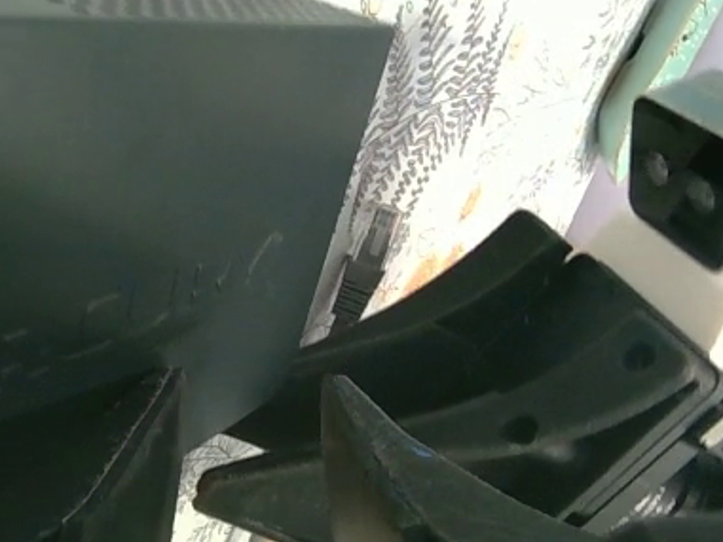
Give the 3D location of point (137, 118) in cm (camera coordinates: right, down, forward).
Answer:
(-3.3, -2.3, 10.7)

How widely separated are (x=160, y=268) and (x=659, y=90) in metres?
0.153

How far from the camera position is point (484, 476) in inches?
7.66

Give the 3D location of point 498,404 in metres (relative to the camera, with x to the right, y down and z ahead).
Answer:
(0.034, 0.034, 0.193)

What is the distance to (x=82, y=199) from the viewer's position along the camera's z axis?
103mm

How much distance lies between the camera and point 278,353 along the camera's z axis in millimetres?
196

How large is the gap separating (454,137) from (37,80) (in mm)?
241

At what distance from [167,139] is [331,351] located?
0.112m

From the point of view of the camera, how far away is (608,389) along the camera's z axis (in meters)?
0.187

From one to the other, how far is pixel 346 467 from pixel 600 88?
482 mm

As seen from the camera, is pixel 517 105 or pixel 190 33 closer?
pixel 190 33

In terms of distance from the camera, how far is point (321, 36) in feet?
0.457

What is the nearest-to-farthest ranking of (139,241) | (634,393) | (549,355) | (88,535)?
(88,535), (139,241), (634,393), (549,355)

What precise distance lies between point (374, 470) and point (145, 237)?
0.056 meters

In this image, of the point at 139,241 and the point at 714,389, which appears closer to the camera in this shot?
the point at 139,241

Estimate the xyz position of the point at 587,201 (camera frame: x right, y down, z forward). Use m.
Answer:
(0.201, -0.062, 0.708)

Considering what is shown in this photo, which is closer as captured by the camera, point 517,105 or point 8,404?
point 8,404

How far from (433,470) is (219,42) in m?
0.072

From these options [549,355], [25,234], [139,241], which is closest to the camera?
[25,234]

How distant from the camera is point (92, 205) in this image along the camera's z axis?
0.347ft

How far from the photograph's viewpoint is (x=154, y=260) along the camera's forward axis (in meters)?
0.125

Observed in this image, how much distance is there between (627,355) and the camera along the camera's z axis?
0.629 feet

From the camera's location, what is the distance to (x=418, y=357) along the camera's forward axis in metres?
0.224
